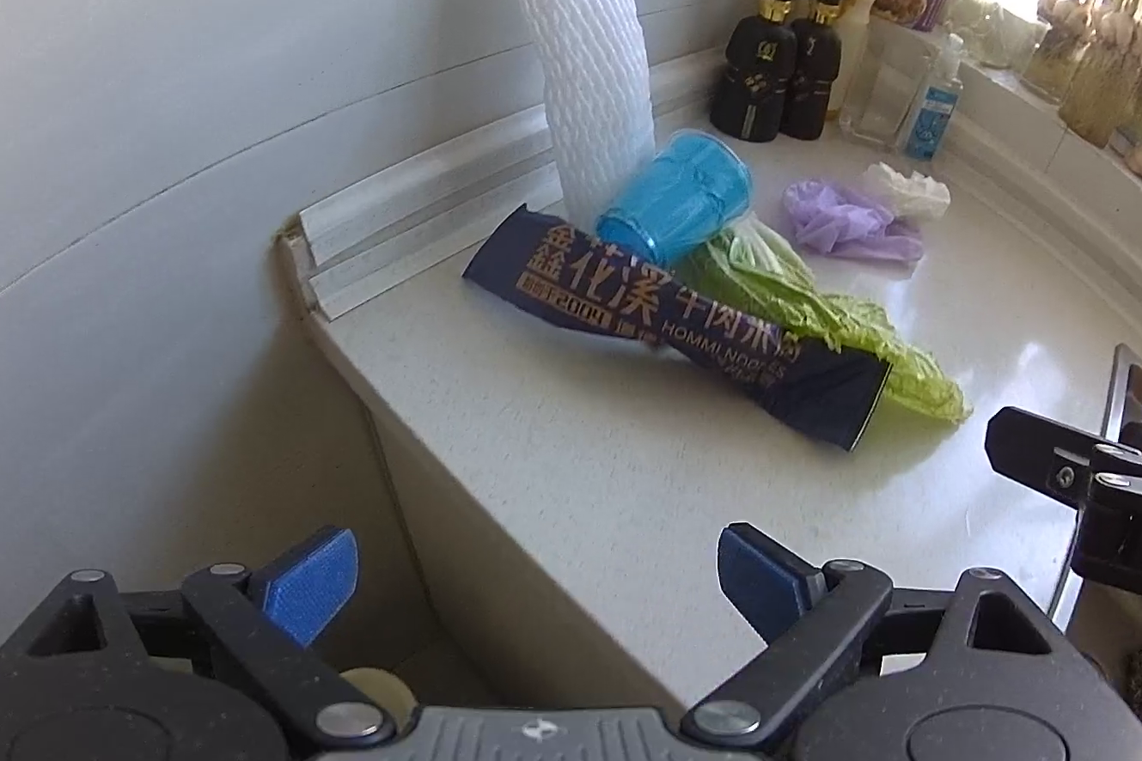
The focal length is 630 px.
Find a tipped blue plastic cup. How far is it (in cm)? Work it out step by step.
Pixel: (676, 200)
Edges: (640, 165), (706, 240)
Size in pixels = √((706 − 640)² + (240 − 165)²) = 100 px
True size ≈ 5.5 cm
Distance = focal length × true size ÷ size in pixels = 630 × 5.5 ÷ 100 = 34.6 cm
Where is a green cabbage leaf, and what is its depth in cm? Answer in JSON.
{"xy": [827, 325], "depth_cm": 28.2}
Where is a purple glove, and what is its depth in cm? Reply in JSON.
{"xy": [852, 217], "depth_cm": 35.4}
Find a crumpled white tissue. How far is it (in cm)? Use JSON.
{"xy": [908, 187], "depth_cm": 37.4}
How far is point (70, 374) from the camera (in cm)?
23.3
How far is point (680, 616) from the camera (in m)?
0.238
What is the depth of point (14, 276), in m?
0.187
